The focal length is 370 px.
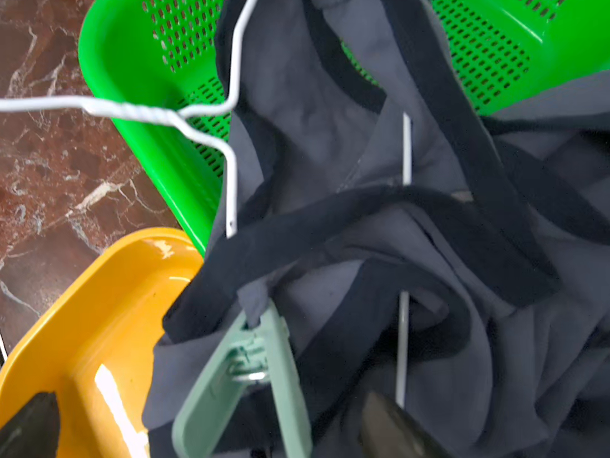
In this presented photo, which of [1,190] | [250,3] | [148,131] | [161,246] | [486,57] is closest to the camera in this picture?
[250,3]

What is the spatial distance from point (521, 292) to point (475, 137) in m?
0.064

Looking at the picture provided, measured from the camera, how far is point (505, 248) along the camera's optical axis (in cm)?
17.3

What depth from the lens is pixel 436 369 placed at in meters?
0.172

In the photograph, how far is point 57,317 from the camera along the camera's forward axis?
8.03 inches

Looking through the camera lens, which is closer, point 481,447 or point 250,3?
point 250,3

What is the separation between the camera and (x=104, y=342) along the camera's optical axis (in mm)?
255

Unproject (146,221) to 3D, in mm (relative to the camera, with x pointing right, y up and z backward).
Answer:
(-131, 5, -289)

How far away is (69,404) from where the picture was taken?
0.239 meters

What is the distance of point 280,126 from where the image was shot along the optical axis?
207 millimetres

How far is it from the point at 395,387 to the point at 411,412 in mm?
12

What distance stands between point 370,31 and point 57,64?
31.7 cm

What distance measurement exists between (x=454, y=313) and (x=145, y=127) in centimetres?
18.0

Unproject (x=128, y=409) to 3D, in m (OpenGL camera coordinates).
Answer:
(-0.123, -0.118, -0.249)

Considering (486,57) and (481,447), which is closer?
(481,447)

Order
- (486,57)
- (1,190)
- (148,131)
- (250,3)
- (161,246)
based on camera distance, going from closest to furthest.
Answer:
(250,3) → (148,131) → (161,246) → (1,190) → (486,57)

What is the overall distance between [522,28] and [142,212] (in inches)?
14.24

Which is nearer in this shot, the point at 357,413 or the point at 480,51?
the point at 357,413

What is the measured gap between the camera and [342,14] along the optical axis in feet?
0.598

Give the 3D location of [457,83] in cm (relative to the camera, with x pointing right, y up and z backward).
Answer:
(6.6, 6.3, -18.9)

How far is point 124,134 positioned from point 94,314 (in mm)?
118

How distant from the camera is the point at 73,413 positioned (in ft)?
0.785

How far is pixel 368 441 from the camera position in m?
0.102
